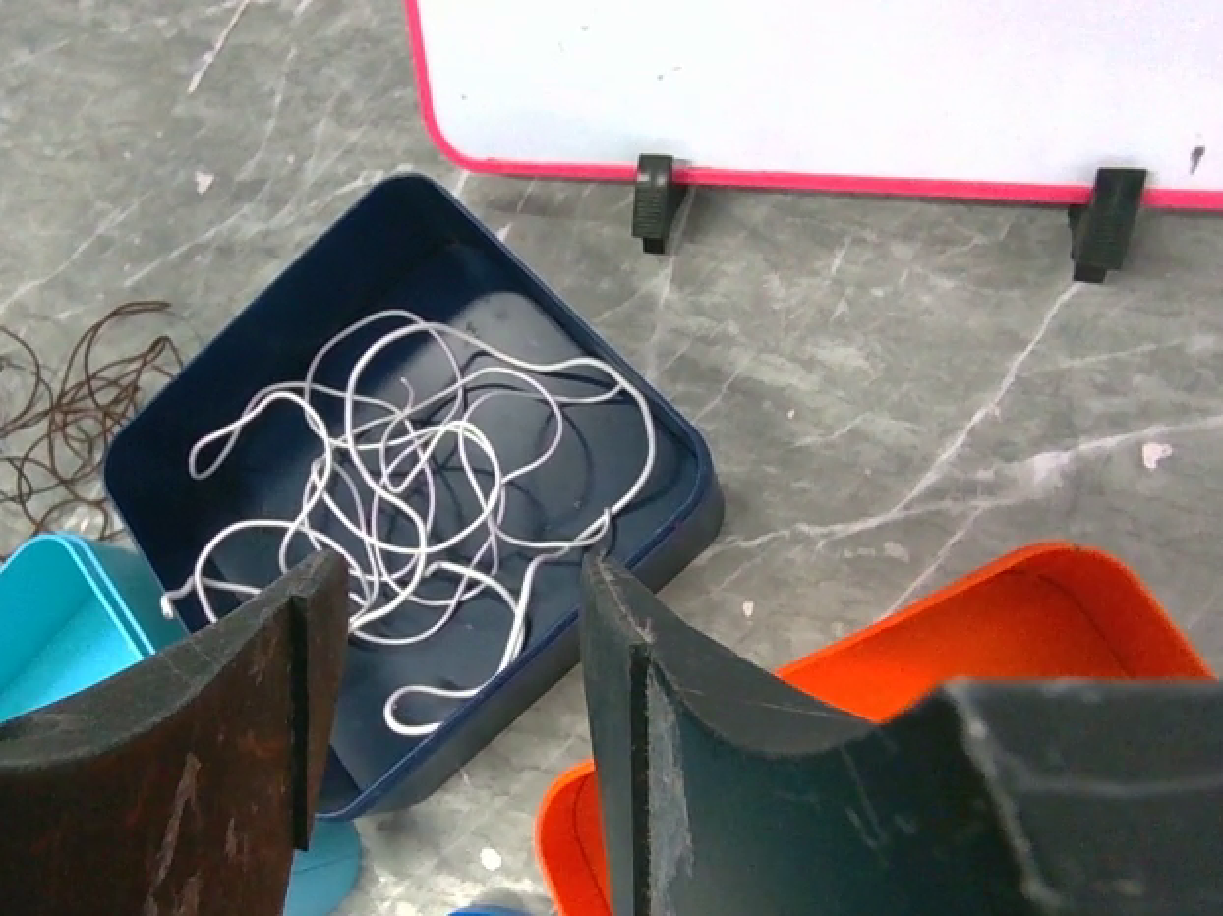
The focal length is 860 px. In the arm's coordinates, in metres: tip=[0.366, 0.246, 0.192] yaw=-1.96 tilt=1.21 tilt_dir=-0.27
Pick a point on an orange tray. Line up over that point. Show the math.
Orange tray: at (1054, 614)
Where the gripper would land: (637, 668)
Gap right in the image ≈ 0.136 m
Gap up in the image ≈ 0.013 m
Image right, in the arm's axes = (cos(yaw), sin(yaw)) = (cos(-1.96), sin(-1.96)) = (-0.379, -0.925)
Image up, in the arm's axes = (-sin(yaw), cos(yaw)) = (0.925, -0.379)
Move = gap right × image right + gap up × image up = 0.136 × (-0.379, -0.925) + 0.013 × (0.925, -0.379) = (-0.040, -0.131) m
Goal = tip + move = (0.366, 0.246) + (-0.040, -0.131) = (0.326, 0.115) m
Distance to move = √((-0.040)² + (-0.131)²) = 0.137 m
Lined up before the move (within 0.02 m)? 0.137 ≥ 0.02, so no
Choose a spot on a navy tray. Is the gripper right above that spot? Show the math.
Navy tray: at (407, 254)
Where the gripper would land: (637, 668)
Gap right in the image ≈ -0.090 m
Gap up in the image ≈ 0.182 m
Image right, in the arm's axes = (cos(yaw), sin(yaw)) = (cos(-1.96), sin(-1.96)) = (-0.379, -0.925)
Image up, in the arm's axes = (-sin(yaw), cos(yaw)) = (0.925, -0.379)
Move = gap right × image right + gap up × image up = -0.090 × (-0.379, -0.925) + 0.182 × (0.925, -0.379) = (0.202, 0.014) m
Goal = tip + move = (0.366, 0.246) + (0.202, 0.014) = (0.568, 0.260) m
Distance to move = √(0.202² + 0.014²) = 0.202 m
Lined up (within 0.02 m)? 0.202 ≥ 0.02, so no
